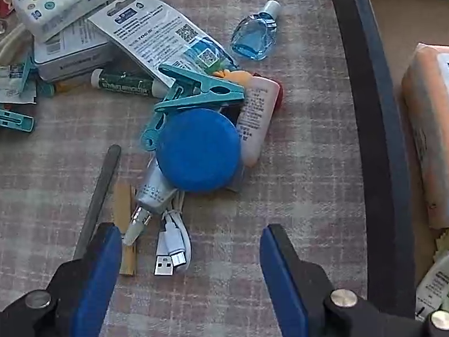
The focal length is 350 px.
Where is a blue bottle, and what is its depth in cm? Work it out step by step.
Location: (255, 32)
Endpoints: (243, 18), (275, 42)
Apparent span = sqrt((275 - 243)^2 + (42 - 18)^2) = 40 px
Actual span ≈ 3.0 cm
Distance = focal length * actual span / apparent span = 350 * 3.0 / 40 = 26.2 cm
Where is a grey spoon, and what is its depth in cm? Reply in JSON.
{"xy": [96, 198], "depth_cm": 24.1}
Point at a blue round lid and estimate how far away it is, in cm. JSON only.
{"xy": [197, 150], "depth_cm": 20.1}
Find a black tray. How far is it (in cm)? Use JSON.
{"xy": [366, 100], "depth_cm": 20.4}
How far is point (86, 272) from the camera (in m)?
0.09
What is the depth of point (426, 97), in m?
0.18
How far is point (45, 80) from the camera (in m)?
0.26
